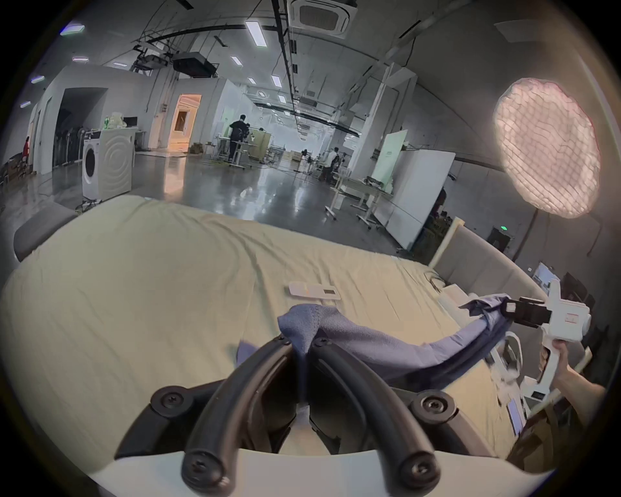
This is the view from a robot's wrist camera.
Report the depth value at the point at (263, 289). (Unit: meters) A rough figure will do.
0.46 meters.
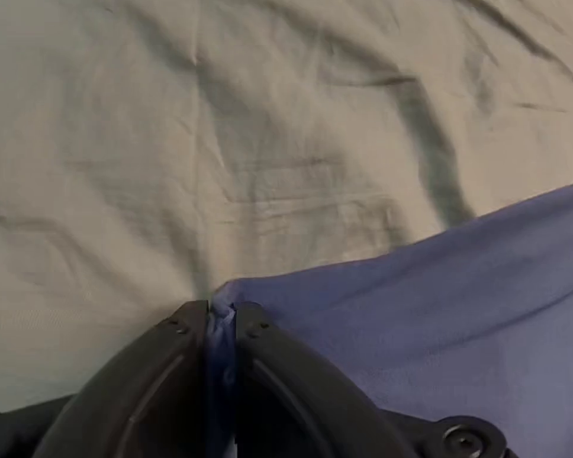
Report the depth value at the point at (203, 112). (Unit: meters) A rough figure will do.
0.13 meters.
